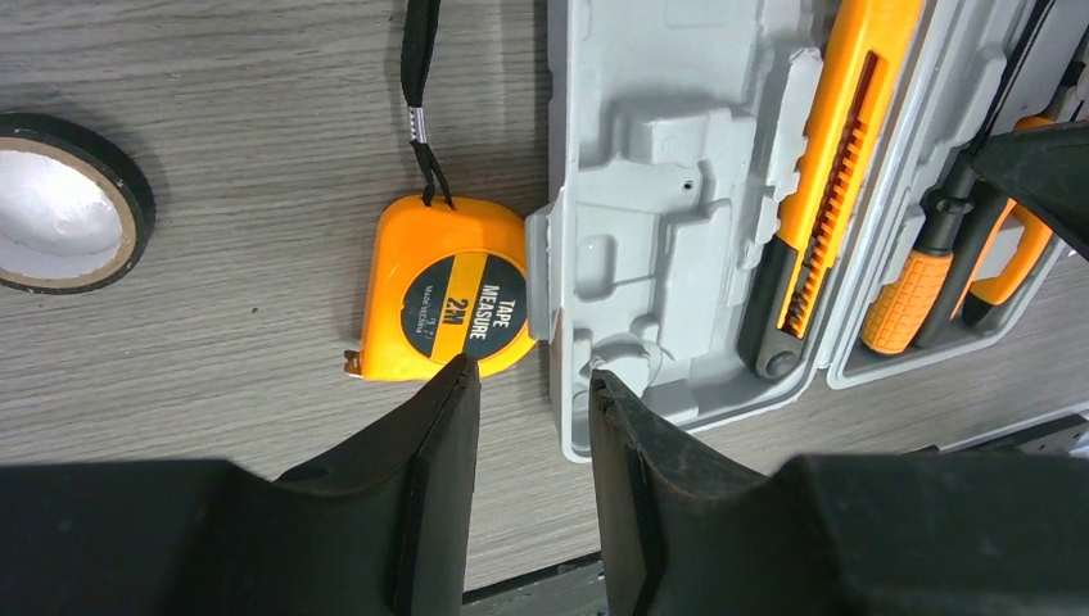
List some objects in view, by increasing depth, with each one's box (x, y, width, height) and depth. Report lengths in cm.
- black electrical tape roll: [0, 113, 155, 181], 13.1 cm
- orange utility knife: [738, 0, 185, 380], 16.6 cm
- orange tape measure: [345, 196, 191, 184], 16.7 cm
- gray plastic tool case: [527, 0, 562, 461], 16.8 cm

